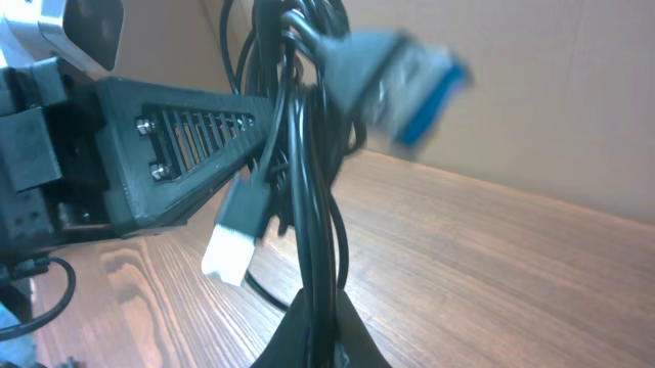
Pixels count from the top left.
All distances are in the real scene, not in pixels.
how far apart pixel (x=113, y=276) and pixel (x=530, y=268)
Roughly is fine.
Around 80 cm.

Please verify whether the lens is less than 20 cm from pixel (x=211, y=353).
No.

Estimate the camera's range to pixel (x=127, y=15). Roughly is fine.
Around 80 cm.

